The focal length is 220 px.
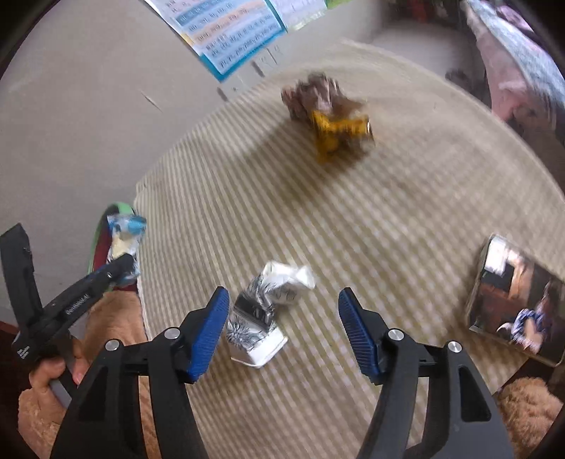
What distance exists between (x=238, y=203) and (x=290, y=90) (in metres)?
0.144

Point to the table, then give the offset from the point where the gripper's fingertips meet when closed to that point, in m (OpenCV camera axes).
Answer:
(388, 212), offset (0.087, -0.058, 0.034)

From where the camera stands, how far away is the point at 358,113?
0.209 meters

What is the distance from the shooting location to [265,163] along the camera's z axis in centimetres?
23.7

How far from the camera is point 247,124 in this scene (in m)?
0.284

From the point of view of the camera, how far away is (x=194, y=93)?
49.2cm

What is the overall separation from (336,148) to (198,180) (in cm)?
19.3

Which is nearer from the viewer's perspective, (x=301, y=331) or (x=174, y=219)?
(x=301, y=331)

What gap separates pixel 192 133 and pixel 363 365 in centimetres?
41.9

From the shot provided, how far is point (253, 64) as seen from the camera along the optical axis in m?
0.564

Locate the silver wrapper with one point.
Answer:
[268,304]

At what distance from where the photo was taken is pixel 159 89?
1.346 ft

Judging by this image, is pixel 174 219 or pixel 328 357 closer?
pixel 328 357

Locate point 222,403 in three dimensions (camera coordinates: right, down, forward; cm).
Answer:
(-5.9, 16.2, 16.3)

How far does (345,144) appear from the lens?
20.0 centimetres

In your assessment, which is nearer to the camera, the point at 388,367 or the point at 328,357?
the point at 388,367

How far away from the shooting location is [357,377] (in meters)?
0.131

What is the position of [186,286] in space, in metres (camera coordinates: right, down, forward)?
(-0.109, 0.054, 0.227)

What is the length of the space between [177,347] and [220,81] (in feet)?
2.348
